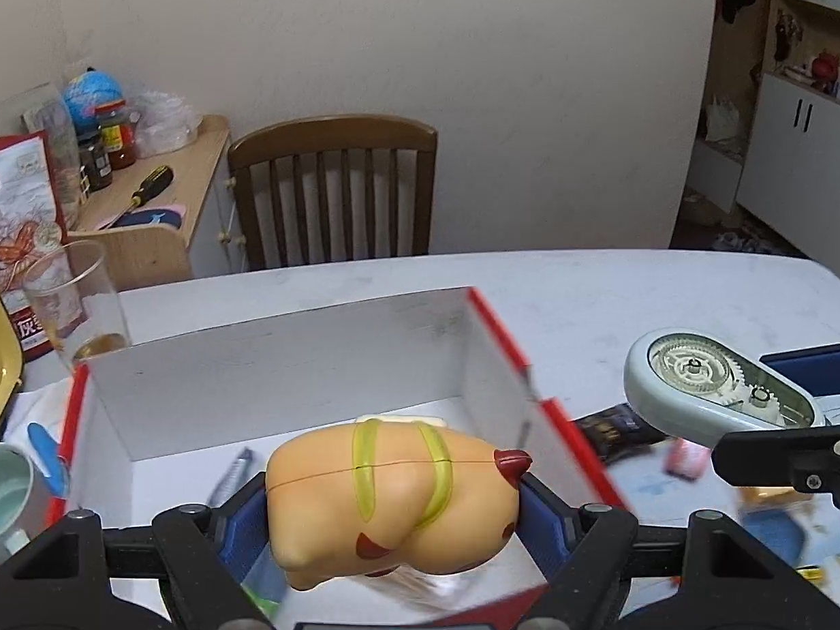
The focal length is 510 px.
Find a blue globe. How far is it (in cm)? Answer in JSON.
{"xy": [91, 88], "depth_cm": 77.6}
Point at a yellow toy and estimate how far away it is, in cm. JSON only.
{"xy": [371, 497], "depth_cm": 12.0}
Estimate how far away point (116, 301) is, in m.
0.359
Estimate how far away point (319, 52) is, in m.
0.955
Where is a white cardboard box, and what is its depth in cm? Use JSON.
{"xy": [159, 417], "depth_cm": 34.5}
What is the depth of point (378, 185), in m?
1.141
